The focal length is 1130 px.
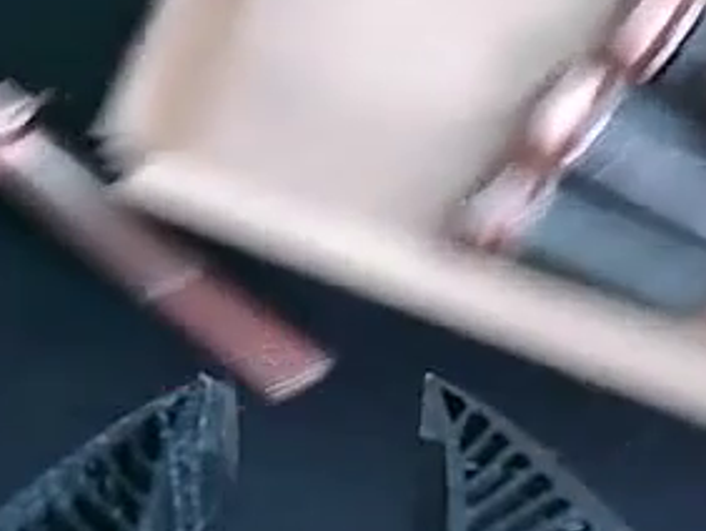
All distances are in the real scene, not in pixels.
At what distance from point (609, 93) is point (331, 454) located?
8.2cm

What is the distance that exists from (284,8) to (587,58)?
5.7cm

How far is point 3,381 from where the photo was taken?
20.3 centimetres

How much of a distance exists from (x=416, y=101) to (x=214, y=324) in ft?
0.182

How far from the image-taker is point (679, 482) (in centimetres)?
21.5

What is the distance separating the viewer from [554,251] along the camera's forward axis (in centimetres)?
19.9

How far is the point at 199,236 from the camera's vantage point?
20.1 cm

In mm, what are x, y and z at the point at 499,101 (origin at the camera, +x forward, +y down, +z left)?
(211, -30, -27)

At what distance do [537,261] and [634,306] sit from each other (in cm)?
1.9

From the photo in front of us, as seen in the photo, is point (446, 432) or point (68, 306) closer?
point (446, 432)

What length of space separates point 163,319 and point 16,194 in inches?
1.38

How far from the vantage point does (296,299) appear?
20.8cm

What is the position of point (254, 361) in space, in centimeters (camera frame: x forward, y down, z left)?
(20.6, 1.8, 1.8)

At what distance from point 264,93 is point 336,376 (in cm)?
5.4

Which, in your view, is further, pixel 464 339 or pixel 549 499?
pixel 464 339

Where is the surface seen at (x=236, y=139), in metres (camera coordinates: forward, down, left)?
(0.207, -0.023, 0.021)

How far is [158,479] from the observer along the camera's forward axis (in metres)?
0.114

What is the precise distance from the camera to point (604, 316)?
0.200 meters

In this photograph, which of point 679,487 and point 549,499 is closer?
point 549,499

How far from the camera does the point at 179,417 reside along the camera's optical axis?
0.123 meters

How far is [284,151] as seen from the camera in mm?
207
